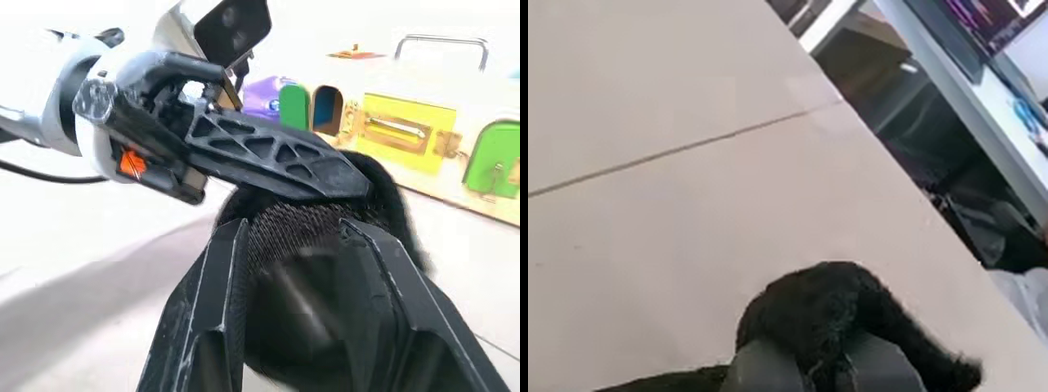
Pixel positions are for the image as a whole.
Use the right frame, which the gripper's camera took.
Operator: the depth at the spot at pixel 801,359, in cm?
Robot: about 8.3 centimeters
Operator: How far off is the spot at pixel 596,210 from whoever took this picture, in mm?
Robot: about 306 millimeters
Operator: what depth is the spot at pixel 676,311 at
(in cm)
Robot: about 30.1 centimeters
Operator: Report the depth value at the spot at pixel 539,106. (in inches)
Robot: about 12.8 inches
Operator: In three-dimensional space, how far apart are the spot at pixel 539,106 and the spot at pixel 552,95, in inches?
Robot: about 0.6 inches
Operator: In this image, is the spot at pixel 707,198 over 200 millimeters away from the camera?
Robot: yes
